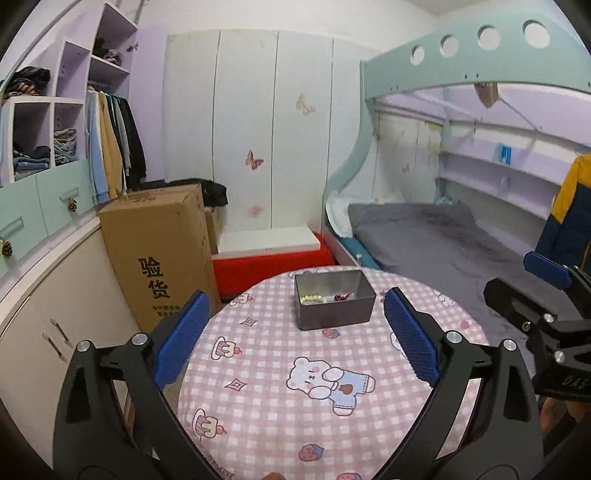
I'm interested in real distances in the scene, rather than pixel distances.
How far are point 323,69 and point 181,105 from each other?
989 mm

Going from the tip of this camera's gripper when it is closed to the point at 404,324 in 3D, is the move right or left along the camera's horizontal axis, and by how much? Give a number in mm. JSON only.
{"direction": "right", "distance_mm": 48}

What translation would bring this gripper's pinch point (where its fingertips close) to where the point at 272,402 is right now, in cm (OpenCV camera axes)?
(-3.5, 21.2, 12.1)

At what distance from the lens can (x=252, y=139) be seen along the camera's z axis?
1.398m

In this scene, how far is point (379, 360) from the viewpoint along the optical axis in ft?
1.043

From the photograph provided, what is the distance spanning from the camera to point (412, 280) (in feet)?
1.738

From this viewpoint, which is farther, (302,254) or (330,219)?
(330,219)

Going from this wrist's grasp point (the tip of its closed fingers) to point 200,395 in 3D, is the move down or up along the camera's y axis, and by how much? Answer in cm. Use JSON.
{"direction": "down", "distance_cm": 21.2}

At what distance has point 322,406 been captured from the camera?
0.805 ft

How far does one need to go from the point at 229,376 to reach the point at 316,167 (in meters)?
1.458

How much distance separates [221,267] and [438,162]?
2007 millimetres

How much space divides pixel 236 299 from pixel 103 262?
0.756m

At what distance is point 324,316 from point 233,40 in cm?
164.2

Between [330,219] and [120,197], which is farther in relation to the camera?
[330,219]

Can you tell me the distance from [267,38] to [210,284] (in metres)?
1.572

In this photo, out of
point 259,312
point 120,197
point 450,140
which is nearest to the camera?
point 259,312

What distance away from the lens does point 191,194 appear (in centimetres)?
87.3

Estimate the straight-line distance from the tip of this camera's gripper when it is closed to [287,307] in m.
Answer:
0.349

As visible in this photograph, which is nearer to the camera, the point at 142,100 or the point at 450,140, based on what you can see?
the point at 142,100

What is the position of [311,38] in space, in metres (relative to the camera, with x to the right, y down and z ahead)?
(0.102, -1.326, 1.193)

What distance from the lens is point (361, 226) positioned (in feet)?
4.473

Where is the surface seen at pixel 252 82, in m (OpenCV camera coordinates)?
(-0.292, -0.943, 1.250)

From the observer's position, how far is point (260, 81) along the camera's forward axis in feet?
4.126

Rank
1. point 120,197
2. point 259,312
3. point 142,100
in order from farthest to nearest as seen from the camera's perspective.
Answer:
point 142,100 > point 120,197 > point 259,312

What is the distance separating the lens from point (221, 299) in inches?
53.35

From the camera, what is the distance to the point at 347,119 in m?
1.475

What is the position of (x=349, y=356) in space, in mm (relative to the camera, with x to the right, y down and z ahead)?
(89, 216, 333)
